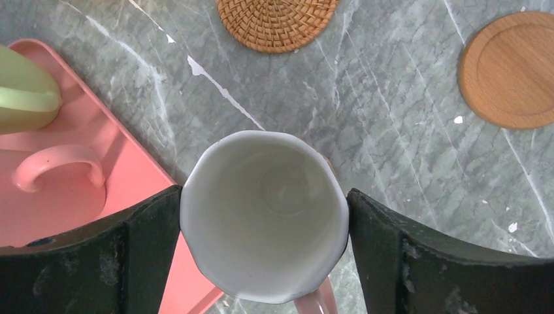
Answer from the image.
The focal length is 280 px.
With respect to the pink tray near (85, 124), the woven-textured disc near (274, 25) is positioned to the right in the frame.
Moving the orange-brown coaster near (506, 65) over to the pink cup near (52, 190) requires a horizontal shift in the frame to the left.
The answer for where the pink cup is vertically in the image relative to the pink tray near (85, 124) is down.
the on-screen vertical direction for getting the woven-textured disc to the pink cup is down
